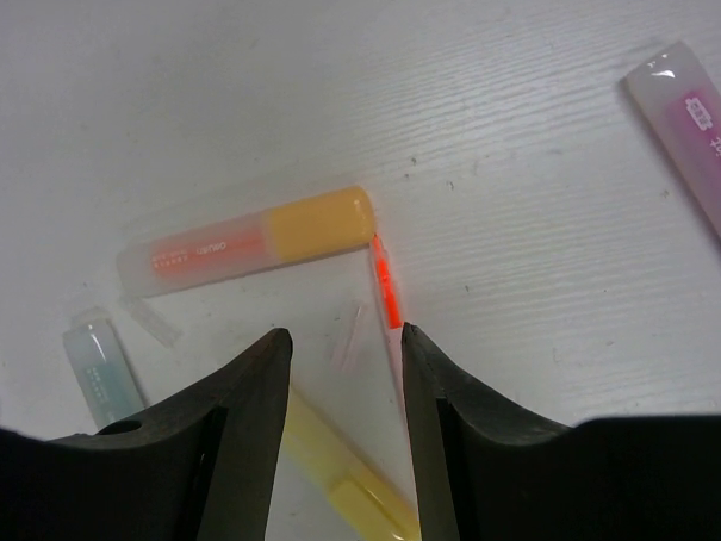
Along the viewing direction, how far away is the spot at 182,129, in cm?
21.1 centimetres

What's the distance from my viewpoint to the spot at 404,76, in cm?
19.6 centimetres

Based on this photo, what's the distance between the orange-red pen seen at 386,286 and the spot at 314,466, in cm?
8.6 centimetres

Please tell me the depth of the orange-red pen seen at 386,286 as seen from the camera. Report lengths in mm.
201 millimetres

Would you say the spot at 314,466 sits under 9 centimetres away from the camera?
no

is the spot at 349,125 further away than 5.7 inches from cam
yes

